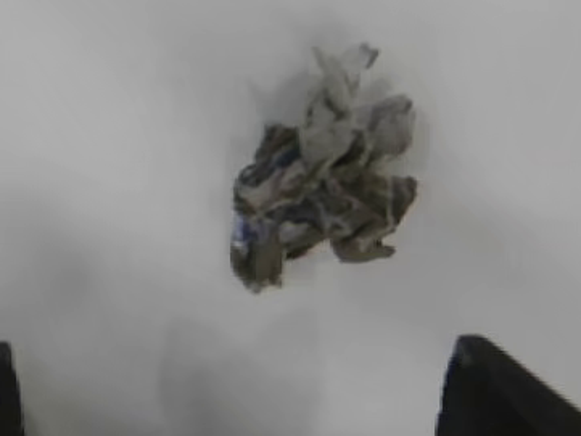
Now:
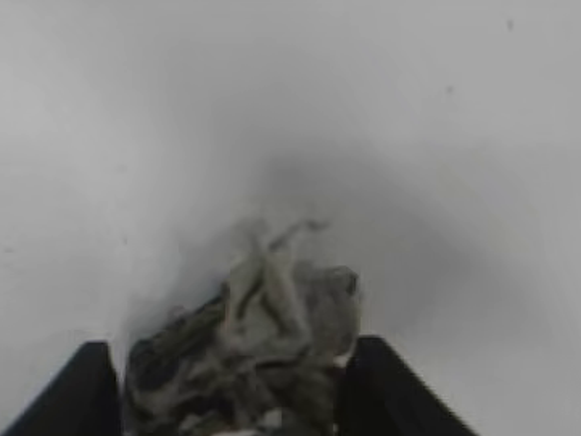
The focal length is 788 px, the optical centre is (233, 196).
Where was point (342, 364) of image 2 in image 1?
on the gripper
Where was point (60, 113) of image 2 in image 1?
out of view
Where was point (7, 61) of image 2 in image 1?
out of view
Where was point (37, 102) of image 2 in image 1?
out of view
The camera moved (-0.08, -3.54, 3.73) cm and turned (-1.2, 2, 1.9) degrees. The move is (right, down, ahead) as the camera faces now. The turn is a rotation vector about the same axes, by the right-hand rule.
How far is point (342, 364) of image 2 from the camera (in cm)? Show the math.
Same point in image 1: it moves with the camera, so can't triangulate
Depth ~ 11.8 cm
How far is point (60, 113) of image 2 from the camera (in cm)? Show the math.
Same point in image 1: out of view, so can't triangulate
Depth ~ 12.8 cm
